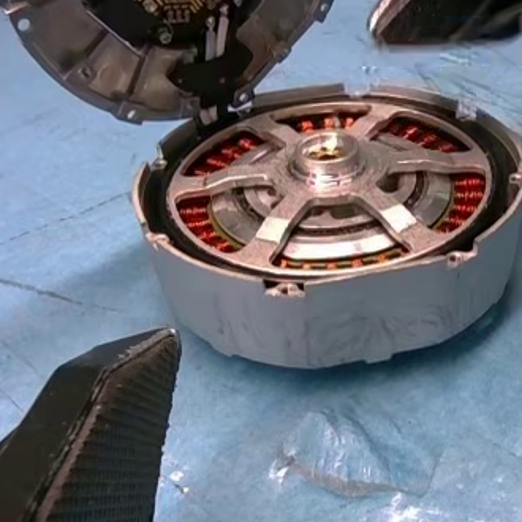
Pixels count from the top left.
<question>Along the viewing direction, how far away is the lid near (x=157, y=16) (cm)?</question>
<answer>Depth: 15.3 cm.</answer>
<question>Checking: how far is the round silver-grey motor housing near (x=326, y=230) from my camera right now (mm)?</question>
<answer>The round silver-grey motor housing near (x=326, y=230) sits about 143 mm away.</answer>
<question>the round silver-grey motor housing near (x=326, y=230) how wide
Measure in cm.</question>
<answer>Looks like 8.1 cm.</answer>
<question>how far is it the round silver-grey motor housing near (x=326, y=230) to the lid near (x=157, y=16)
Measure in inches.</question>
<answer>That's roughly 2.7 in.</answer>
